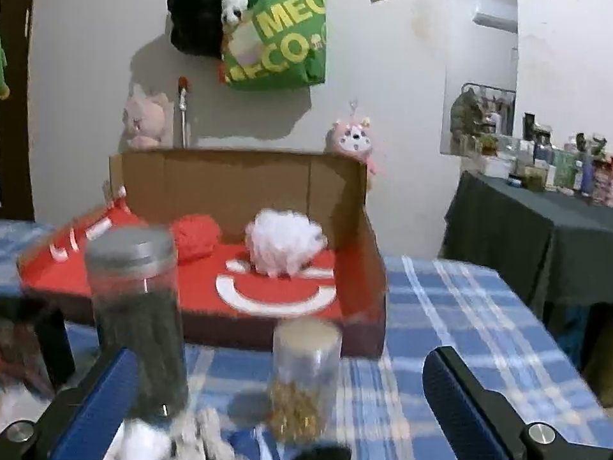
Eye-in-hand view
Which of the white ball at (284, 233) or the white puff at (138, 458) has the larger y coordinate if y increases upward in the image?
the white ball

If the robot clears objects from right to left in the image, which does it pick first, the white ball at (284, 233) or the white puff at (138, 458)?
the white ball

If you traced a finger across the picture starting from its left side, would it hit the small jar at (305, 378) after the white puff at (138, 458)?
yes

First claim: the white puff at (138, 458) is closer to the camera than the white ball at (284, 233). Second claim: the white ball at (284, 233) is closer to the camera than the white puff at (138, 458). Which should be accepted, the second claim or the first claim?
the first claim

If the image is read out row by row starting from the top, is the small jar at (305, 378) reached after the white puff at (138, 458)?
no

